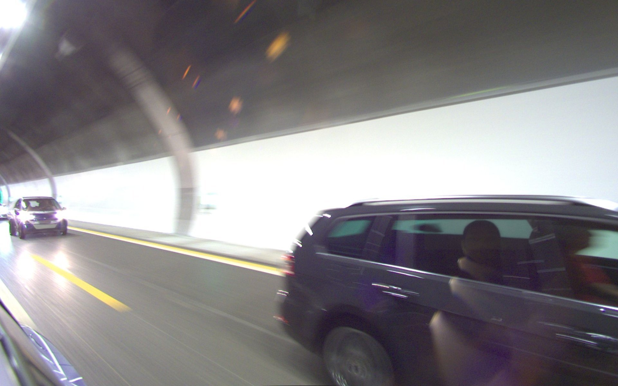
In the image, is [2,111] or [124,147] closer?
[124,147]

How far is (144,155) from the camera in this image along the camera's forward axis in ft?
46.3

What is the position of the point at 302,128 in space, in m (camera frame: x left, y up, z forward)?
(0.05, 1.54, 8.06)

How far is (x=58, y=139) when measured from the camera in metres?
19.3

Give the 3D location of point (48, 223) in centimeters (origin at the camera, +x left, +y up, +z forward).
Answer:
(1091, -131, 1372)

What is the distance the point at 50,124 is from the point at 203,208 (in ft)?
44.1

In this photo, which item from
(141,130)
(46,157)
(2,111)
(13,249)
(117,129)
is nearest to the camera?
(13,249)

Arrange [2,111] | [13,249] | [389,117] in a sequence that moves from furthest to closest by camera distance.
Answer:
[2,111], [13,249], [389,117]

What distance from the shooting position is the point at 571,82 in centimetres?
465

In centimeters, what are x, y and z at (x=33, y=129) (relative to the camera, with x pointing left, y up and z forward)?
(1703, 383, 2025)

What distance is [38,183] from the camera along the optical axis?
1110 inches

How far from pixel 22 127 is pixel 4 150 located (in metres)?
11.0

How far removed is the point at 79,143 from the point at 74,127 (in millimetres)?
1426

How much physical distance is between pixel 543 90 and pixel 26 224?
1718 cm

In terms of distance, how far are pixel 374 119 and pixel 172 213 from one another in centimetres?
946

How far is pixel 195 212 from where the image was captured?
11.8 m

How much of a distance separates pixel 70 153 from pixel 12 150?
12.0 meters

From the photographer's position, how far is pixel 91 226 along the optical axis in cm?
1542

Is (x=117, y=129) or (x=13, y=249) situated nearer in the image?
(x=13, y=249)

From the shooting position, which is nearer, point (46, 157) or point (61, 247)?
point (61, 247)

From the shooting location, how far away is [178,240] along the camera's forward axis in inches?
403

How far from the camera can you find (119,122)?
13772 mm

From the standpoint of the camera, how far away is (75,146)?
18.5 meters
